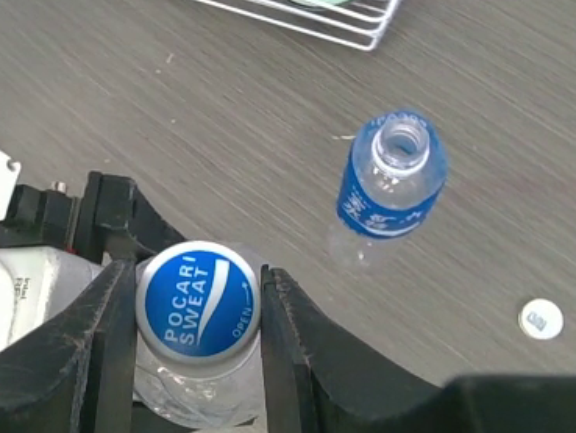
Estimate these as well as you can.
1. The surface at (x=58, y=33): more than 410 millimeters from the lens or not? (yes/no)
Yes
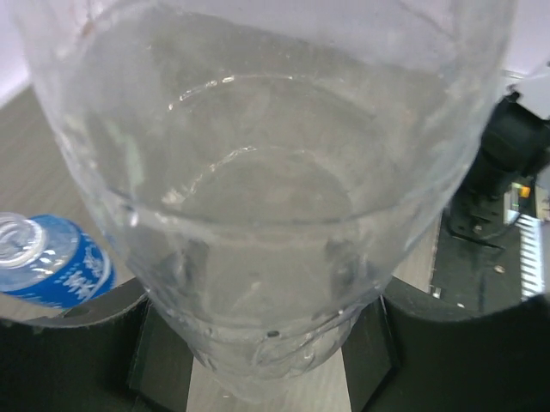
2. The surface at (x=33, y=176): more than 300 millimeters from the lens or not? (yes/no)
Yes
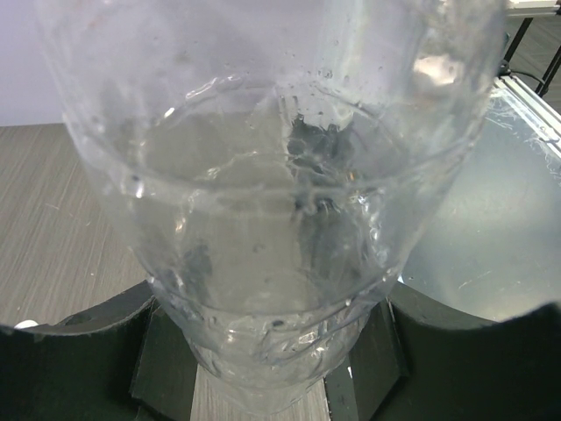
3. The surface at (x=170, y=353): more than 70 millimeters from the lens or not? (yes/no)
Yes
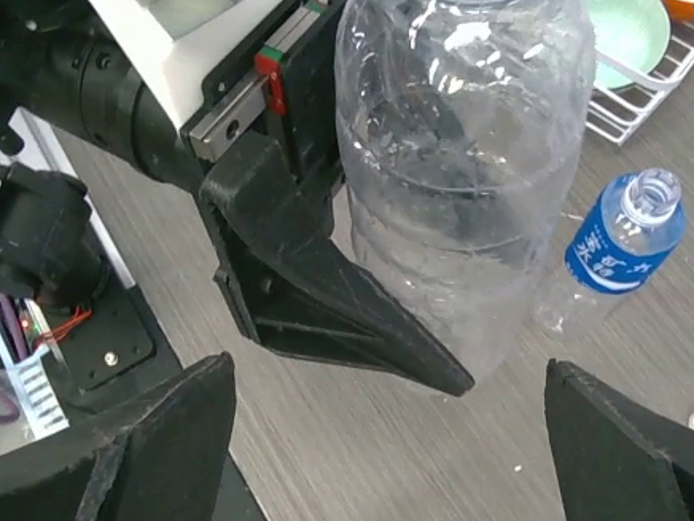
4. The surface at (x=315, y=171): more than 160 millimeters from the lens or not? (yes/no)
Yes
